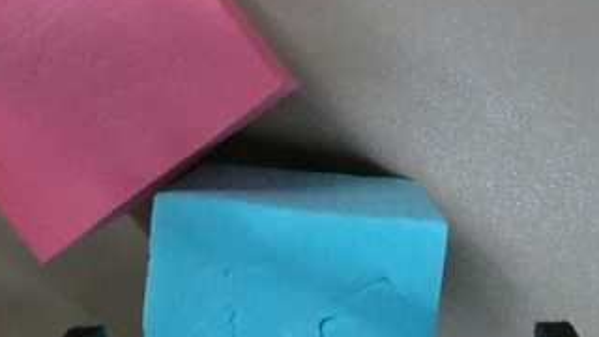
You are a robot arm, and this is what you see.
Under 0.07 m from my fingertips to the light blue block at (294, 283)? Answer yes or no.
Yes.

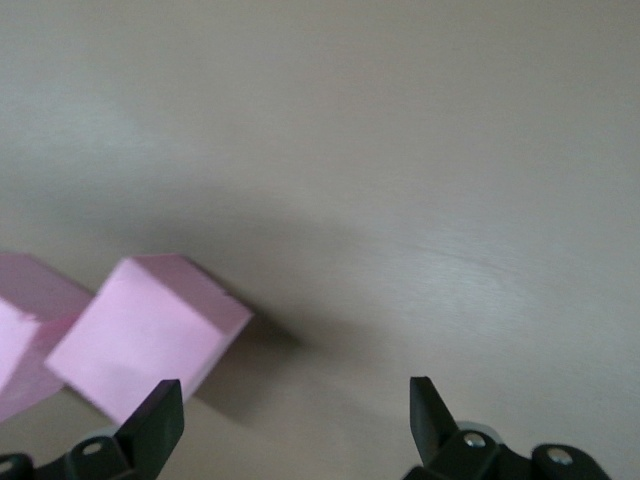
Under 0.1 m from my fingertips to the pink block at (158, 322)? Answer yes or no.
Yes.

